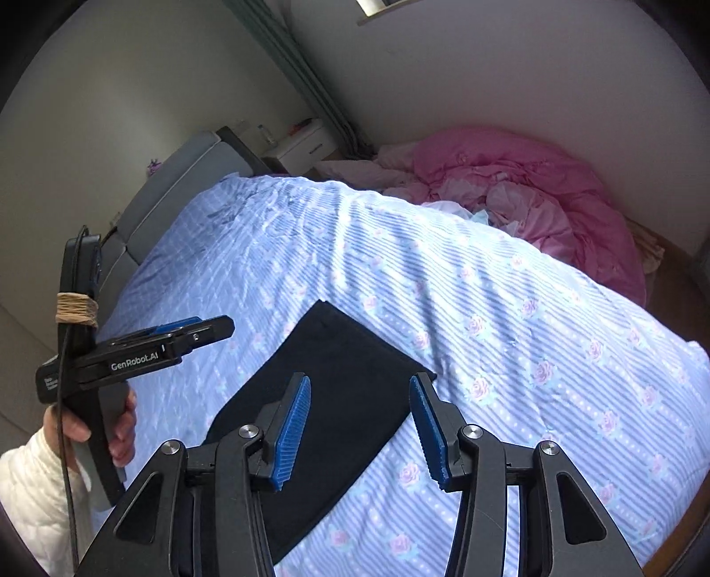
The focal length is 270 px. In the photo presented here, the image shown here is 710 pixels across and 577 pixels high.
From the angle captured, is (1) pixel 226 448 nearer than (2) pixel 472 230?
Yes

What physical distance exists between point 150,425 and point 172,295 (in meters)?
0.47

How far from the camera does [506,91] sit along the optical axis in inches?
24.42

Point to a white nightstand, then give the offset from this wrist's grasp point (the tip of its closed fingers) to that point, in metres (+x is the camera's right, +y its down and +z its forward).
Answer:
[306, 142], offset (-0.324, -1.048, 1.335)

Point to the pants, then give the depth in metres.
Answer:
(337,382), 0.287 metres

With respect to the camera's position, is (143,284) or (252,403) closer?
(252,403)

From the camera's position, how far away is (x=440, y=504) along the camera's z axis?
0.571ft

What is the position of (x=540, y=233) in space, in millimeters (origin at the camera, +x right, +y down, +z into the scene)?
(467, -184, 570)

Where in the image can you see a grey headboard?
(178,195)

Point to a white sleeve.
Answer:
(31, 497)

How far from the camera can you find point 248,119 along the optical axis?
1.43m

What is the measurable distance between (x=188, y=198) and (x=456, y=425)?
5.359 feet

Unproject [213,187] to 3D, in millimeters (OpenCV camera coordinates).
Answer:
(-751, -606, 1176)

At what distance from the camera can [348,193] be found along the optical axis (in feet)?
1.78

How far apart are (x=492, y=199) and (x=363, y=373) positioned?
73.8cm

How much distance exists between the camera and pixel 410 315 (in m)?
0.29

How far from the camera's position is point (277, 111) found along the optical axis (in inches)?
58.92

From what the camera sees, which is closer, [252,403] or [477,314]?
[477,314]

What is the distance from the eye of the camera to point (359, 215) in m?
0.46

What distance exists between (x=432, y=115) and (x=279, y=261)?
1.03 m

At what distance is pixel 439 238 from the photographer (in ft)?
1.13
